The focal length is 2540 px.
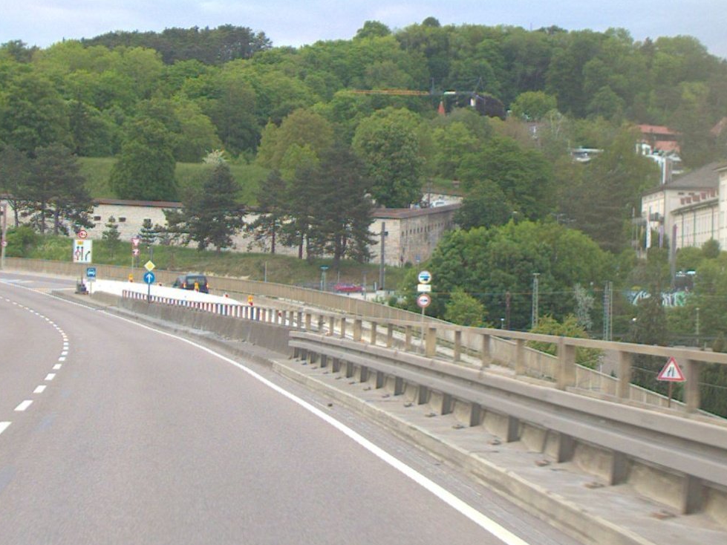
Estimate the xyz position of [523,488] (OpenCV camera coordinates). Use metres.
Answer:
(1.20, 1.62, 19.18)

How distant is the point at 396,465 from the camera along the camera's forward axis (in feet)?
74.3

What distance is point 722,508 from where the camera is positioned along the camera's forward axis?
595 inches

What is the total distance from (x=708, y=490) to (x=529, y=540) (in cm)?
131

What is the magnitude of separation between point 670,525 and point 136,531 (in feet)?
11.4

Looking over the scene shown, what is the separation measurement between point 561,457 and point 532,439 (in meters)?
1.10

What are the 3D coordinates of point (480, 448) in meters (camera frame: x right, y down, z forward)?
(1.02, 1.53, 22.37)

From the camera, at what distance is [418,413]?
28584 mm

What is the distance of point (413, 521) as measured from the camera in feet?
56.6

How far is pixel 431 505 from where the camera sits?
60.7 feet

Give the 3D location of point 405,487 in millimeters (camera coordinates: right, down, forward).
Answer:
(328, 1689, 20152)

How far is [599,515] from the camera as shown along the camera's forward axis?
51.4ft

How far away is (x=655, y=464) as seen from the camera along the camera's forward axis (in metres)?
17.3

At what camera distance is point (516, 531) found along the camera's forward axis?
1640cm

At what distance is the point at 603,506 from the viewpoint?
16239mm
